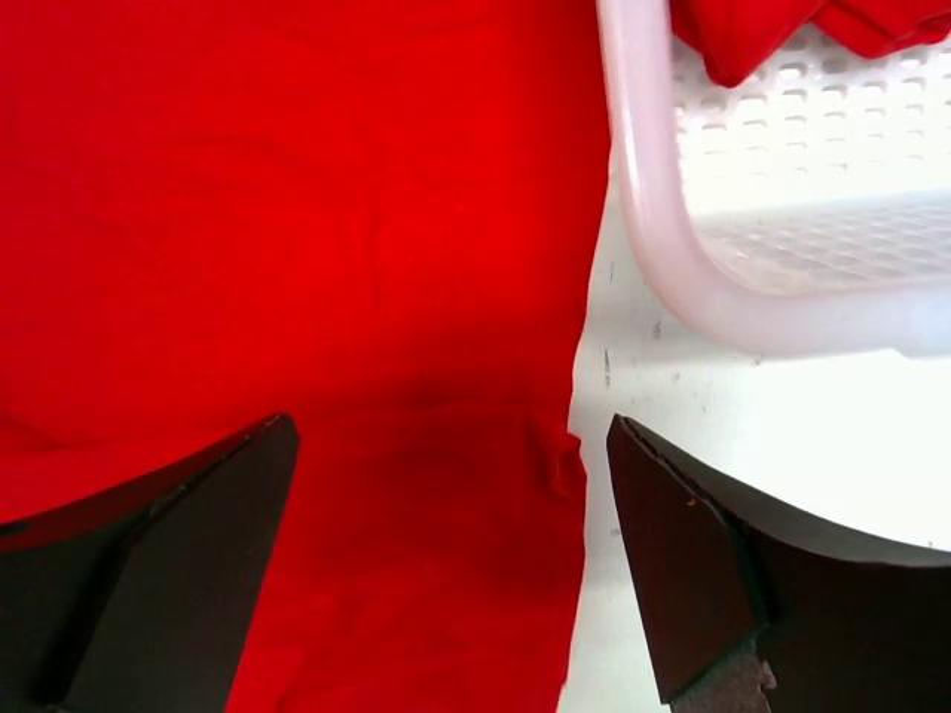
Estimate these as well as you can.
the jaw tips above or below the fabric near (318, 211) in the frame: below
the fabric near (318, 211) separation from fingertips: 4.4 inches
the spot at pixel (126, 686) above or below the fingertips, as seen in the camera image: below
